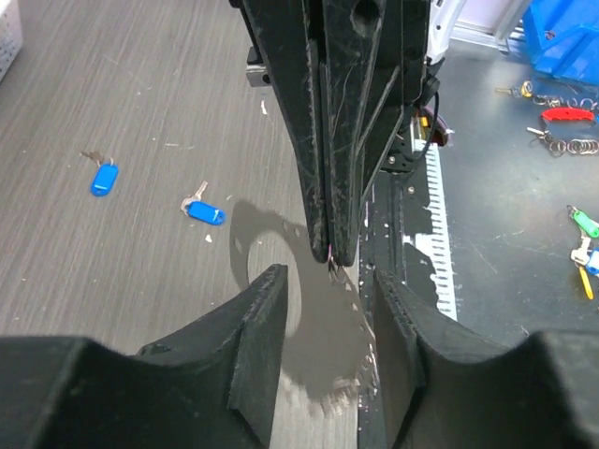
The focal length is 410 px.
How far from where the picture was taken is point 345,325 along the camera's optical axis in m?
0.479

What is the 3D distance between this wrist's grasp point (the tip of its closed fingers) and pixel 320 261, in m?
0.007

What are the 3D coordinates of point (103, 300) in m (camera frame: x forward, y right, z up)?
(0.461, -0.214, -0.084)

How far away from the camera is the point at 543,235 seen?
57.5 cm

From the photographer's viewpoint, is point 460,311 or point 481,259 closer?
point 460,311

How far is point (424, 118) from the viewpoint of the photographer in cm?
66.2

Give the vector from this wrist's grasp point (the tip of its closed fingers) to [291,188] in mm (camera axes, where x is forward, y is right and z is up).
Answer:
(412, -21, 68)

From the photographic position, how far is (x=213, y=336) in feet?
0.278

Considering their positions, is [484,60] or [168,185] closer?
[168,185]

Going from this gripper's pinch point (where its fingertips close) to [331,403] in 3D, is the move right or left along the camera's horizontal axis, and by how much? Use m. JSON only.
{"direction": "right", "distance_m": 0.025}

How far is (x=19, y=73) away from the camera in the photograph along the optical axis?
1.961 feet

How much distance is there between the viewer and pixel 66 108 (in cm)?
57.9

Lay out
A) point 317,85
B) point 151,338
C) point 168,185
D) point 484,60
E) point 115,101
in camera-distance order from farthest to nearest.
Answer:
point 484,60 > point 115,101 > point 168,185 > point 151,338 > point 317,85

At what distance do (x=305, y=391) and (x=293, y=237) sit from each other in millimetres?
188

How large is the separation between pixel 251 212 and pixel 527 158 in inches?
18.43

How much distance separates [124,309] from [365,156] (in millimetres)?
385

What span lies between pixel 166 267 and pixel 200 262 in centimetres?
3.9

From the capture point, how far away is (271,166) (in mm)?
575

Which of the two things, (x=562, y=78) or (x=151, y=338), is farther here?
(x=562, y=78)

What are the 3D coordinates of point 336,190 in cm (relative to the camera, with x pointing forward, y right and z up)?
(13.4, 1.3, 1.1)

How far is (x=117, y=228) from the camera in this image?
503 mm

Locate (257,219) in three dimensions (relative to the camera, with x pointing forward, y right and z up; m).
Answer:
(0.533, -0.053, 0.007)

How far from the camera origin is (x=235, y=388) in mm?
75

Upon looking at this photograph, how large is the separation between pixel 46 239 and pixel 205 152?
21.6 centimetres

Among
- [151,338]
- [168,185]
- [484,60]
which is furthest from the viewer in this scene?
[484,60]

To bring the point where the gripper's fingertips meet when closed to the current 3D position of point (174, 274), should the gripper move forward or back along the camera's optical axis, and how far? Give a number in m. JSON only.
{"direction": "forward", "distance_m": 0.335}
